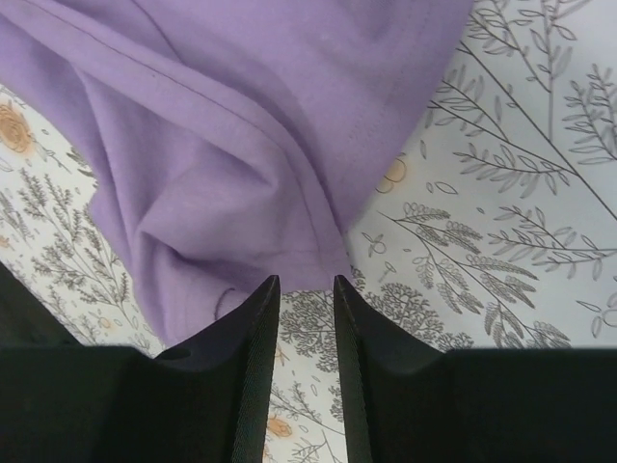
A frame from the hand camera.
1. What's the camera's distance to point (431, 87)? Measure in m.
0.14m
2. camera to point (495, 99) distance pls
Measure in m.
0.13m
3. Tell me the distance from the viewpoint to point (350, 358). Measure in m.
0.09m
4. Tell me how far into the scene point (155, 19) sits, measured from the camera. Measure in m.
0.16m
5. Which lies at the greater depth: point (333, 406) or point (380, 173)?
Point (333, 406)
